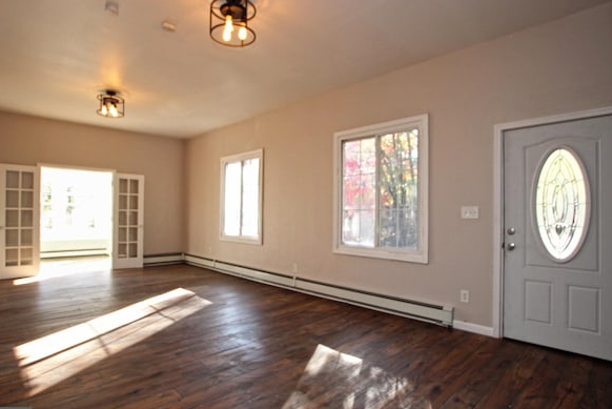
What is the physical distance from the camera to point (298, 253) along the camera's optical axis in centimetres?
551

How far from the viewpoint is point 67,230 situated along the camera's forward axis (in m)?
9.82

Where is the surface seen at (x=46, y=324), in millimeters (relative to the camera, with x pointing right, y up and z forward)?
(-2819, -1303, 3671)

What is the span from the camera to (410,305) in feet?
13.3

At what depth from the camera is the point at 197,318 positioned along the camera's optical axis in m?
3.99

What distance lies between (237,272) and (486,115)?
493 cm

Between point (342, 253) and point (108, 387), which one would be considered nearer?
point (108, 387)

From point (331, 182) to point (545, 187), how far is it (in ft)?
8.37

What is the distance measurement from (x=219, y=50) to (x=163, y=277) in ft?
14.6

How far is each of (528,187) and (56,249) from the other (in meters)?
10.9

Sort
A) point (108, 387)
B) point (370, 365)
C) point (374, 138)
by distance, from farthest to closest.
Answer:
point (374, 138)
point (370, 365)
point (108, 387)

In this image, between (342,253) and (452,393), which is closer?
(452,393)

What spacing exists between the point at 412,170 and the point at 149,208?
6193 mm

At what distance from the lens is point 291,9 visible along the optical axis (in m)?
3.04

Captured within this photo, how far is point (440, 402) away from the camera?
2280mm

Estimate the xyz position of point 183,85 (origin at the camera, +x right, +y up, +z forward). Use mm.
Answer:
(-1729, 1673, 4838)

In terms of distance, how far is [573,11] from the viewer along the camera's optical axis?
311 centimetres

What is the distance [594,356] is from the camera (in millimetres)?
3009

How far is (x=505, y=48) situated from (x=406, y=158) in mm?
1456

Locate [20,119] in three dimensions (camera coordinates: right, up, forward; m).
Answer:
(-5.28, 1.58, 6.26)

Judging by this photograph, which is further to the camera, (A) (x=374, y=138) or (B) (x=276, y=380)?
(A) (x=374, y=138)

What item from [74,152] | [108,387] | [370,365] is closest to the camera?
[108,387]

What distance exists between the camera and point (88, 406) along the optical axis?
7.01ft
